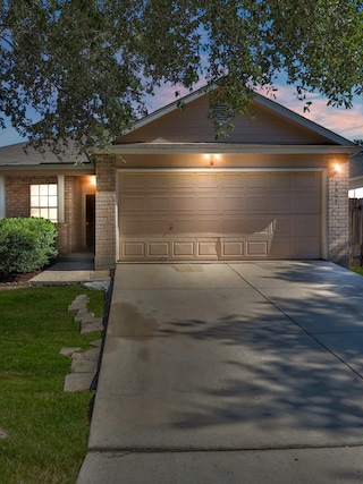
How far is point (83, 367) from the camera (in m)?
4.922
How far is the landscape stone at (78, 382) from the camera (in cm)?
442.6
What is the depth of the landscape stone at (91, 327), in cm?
662.3
